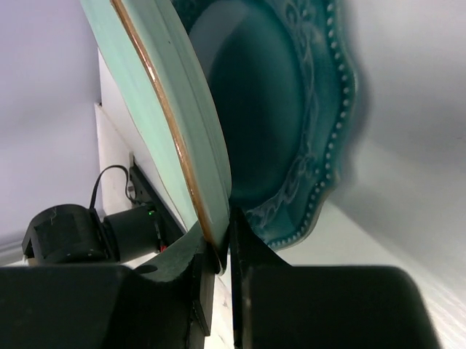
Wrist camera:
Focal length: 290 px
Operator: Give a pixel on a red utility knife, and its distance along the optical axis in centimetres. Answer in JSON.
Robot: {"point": null, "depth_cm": null}
Operator: Find the darker teal beaded plate. Give the pixel, then the depth in centimetres. Answer in JSON.
Robot: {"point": [291, 123], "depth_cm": 15}
